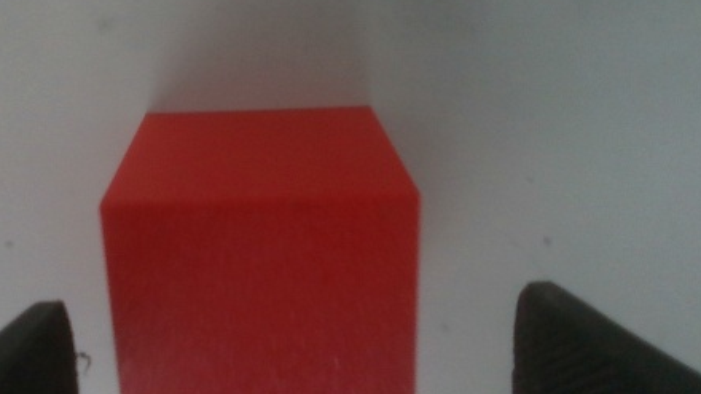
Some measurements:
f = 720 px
[INFO] the red cube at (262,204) distance from fingertips: 1 inch
